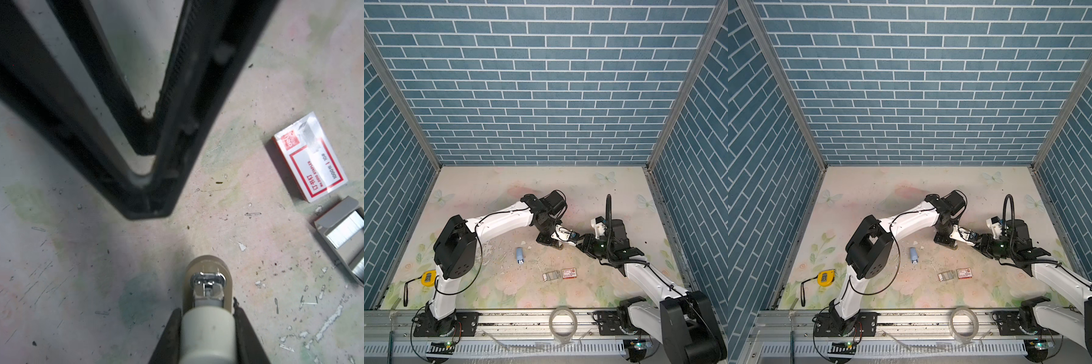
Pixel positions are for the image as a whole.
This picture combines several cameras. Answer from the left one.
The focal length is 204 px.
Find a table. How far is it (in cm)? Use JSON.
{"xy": [17, 252], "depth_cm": 17.6}
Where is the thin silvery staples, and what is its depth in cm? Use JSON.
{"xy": [345, 233], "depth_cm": 15.0}
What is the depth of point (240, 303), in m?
0.165
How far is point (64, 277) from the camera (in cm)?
17.5
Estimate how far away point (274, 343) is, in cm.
16.6
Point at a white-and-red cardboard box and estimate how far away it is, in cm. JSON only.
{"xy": [312, 162], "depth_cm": 14.1}
